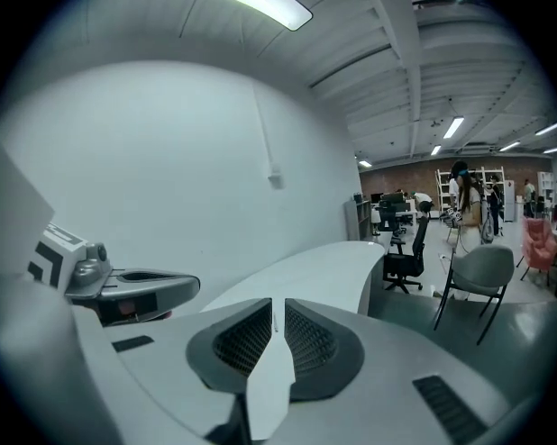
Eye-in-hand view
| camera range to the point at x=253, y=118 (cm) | 78.3 |
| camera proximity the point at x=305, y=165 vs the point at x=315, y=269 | point at x=315, y=269 |
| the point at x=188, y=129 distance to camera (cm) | 53.9 |
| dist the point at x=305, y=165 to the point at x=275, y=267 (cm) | 85.0 |
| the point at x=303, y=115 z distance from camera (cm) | 113.9 |
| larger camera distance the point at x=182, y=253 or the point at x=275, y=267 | point at x=275, y=267 |
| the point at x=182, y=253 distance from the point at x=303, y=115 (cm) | 148.0 |
